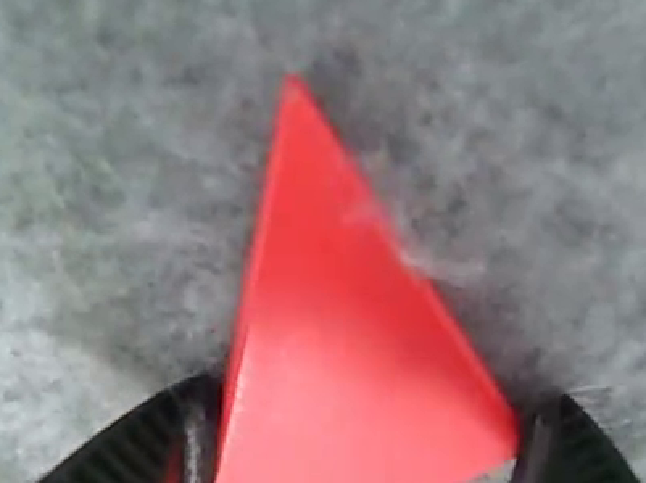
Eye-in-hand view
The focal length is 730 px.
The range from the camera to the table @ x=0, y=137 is 9.6 cm.
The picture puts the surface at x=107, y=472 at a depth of 9.4 cm.
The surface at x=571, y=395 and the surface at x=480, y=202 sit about 3.5 cm from each other.
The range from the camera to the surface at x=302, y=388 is 10.6 cm.
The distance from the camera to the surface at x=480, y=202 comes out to 10.0 cm.
